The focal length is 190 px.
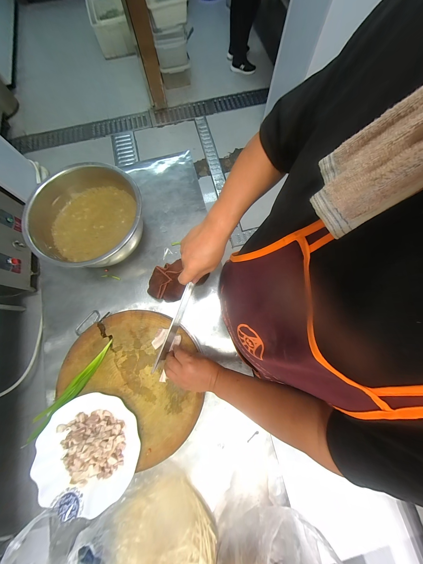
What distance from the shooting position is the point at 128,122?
6.512ft

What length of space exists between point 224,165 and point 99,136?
137.5cm

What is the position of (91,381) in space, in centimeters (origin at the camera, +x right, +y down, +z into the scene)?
(-30.4, 25.3, 48.1)

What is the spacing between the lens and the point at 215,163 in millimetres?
1725

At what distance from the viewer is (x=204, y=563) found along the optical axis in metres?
0.418

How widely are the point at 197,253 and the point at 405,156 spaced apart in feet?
0.908

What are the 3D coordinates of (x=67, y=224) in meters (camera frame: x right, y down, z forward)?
(-0.474, -0.188, 0.624)

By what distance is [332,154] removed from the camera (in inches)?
6.65

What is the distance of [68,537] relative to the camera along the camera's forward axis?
1.488ft

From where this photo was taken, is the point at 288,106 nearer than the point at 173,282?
Yes

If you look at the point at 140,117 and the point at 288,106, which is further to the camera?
the point at 140,117

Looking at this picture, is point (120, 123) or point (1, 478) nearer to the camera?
point (1, 478)

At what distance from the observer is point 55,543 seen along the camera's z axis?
1.476ft

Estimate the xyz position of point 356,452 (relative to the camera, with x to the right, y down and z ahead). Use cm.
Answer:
(17.8, 21.0, 23.2)

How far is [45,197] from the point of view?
22.92 inches

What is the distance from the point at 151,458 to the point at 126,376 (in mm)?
190

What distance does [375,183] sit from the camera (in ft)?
0.464

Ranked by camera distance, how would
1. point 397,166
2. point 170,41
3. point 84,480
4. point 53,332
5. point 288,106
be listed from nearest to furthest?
point 397,166, point 288,106, point 84,480, point 53,332, point 170,41

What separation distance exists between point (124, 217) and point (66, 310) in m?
0.355

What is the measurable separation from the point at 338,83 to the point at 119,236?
0.595 meters

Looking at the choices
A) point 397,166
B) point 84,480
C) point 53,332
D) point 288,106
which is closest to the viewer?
point 397,166

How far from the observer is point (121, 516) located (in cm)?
40.3

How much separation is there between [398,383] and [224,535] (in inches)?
24.69
